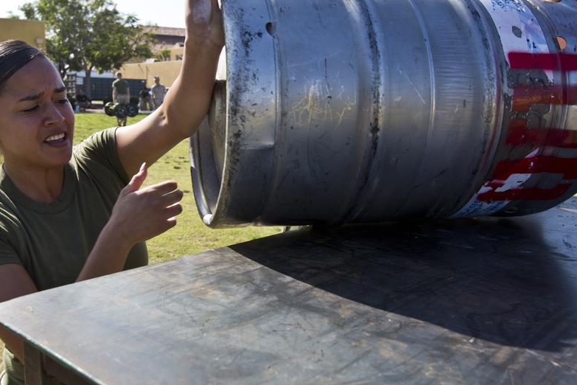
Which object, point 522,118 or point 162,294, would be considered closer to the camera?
point 162,294

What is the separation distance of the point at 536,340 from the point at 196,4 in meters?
1.26

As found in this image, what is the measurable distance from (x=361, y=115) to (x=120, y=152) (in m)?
1.01

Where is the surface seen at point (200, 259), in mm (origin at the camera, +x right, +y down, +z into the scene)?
(-244, 185, 1603)

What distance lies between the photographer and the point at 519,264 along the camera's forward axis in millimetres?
1739

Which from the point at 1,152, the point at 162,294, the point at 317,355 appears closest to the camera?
the point at 317,355

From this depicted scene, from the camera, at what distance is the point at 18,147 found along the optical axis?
1.82 meters

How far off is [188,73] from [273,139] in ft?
1.67

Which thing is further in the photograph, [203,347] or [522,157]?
[522,157]

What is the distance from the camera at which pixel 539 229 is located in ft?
7.35

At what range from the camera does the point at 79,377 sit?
3.23ft

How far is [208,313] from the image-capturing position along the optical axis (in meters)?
1.23

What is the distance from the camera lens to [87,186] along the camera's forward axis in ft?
6.72

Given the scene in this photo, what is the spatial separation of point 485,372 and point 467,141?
862mm

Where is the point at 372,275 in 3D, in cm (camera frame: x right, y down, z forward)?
(22, 22, 156)

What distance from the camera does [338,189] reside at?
1717 millimetres

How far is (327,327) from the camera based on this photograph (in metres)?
1.20

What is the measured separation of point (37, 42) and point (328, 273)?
30410 mm

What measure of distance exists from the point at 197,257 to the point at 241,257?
0.41 ft

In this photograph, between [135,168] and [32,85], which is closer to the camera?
[32,85]

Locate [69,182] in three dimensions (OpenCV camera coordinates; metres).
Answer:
(-0.77, -0.03, 1.99)

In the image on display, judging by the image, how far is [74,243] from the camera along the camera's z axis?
1856 millimetres

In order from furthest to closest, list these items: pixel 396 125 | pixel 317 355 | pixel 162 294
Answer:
pixel 396 125 → pixel 162 294 → pixel 317 355
